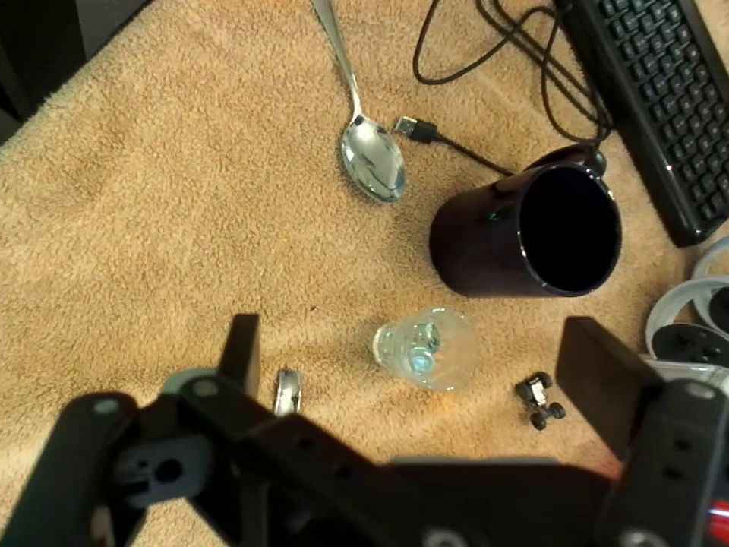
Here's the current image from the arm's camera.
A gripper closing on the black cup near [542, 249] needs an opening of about 75 mm.
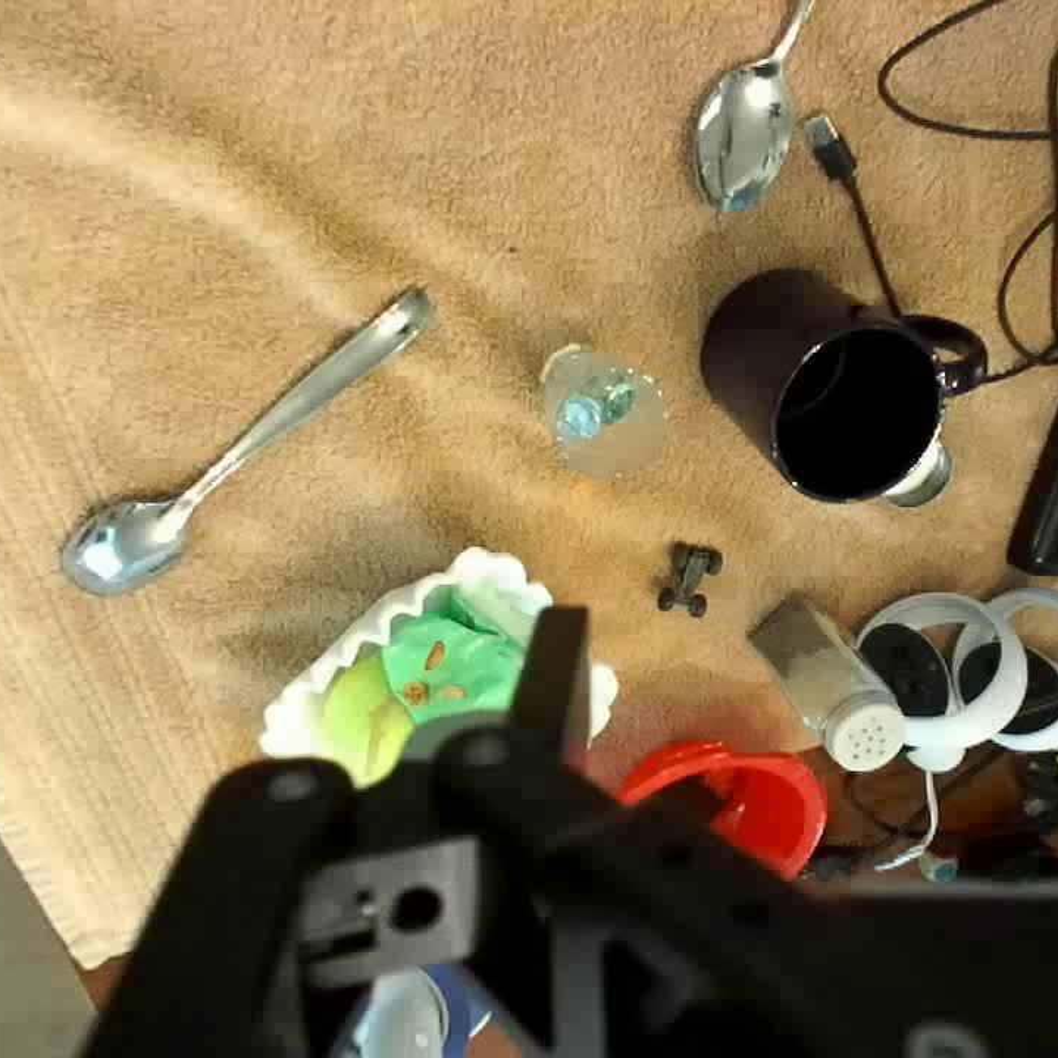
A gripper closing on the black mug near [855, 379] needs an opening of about 116 mm.
